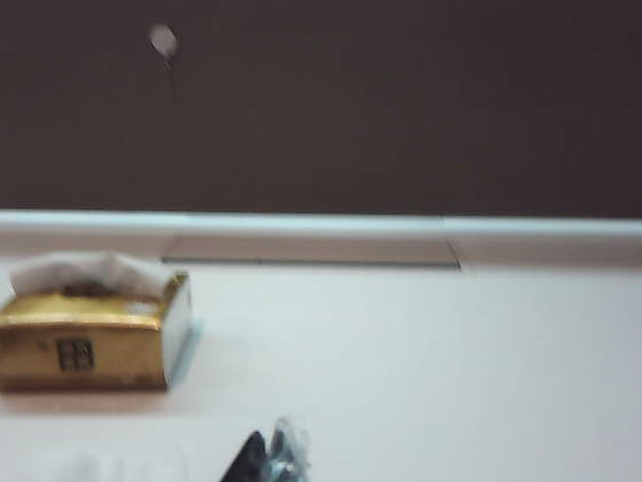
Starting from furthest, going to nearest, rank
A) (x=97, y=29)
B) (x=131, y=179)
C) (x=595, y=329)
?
(x=131, y=179)
(x=97, y=29)
(x=595, y=329)

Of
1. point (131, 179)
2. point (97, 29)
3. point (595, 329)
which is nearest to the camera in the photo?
point (595, 329)

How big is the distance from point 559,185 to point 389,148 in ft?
0.783

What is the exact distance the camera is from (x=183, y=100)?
0.697 m

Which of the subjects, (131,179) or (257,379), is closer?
(257,379)

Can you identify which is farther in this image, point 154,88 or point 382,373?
point 154,88

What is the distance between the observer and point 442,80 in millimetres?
677

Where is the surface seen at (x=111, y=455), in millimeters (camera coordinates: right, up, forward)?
(-141, -144, 357)

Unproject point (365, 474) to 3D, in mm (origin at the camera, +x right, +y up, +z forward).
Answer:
(29, -152, 346)

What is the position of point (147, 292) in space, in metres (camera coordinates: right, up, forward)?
(-0.143, -0.043, 0.435)

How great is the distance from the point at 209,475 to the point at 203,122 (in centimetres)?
48.6

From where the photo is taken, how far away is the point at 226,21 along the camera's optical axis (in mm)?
658

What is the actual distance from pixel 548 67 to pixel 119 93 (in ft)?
1.817

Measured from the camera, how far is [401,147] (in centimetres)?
71.2

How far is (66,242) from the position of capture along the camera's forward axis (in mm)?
720

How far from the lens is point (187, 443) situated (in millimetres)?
370

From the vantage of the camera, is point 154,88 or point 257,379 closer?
point 257,379

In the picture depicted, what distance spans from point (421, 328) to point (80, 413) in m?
0.307

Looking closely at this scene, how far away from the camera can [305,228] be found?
0.789m

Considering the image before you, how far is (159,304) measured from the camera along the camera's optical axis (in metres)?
0.425

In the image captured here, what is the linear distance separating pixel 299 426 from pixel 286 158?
0.419 meters

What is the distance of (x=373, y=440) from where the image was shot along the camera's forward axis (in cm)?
37.5

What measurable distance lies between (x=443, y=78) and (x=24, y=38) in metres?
0.537
